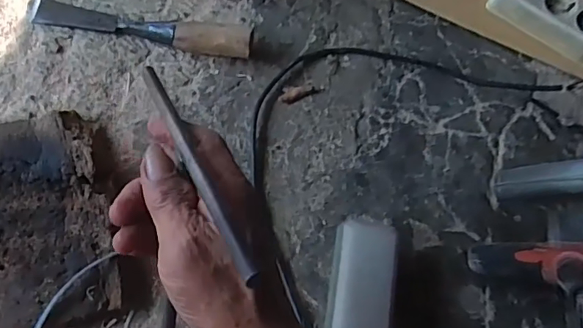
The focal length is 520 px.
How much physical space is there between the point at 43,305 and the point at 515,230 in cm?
52.3

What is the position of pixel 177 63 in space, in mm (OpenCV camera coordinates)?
(-145, -125, 645)

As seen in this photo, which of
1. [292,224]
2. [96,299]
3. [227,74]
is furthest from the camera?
[227,74]

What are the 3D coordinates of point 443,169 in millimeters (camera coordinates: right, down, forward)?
(170, 10, 662)

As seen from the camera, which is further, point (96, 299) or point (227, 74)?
point (227, 74)

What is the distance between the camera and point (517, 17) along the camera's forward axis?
2.540 feet

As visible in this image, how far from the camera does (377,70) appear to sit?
70.9 centimetres

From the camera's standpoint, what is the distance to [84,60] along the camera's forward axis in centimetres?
62.0

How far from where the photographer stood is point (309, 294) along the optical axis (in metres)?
0.56

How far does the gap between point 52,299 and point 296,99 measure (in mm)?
368

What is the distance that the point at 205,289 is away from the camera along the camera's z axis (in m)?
0.24

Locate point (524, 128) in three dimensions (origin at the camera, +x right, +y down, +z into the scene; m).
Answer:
(0.273, -0.039, 0.716)

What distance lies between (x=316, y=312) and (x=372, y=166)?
0.621 feet

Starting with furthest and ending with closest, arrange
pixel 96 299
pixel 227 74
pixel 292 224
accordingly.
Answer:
pixel 227 74 > pixel 292 224 > pixel 96 299

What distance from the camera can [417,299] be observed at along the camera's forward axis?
569 mm

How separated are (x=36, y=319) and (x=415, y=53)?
566 millimetres

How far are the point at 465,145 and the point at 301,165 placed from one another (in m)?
0.21

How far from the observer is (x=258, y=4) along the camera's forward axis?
0.71m

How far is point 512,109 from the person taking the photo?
72.9cm

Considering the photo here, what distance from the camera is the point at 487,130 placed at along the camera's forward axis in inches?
27.66

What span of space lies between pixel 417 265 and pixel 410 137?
0.16m

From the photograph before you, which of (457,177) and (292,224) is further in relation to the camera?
(457,177)

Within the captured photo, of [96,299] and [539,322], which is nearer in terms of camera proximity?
[96,299]
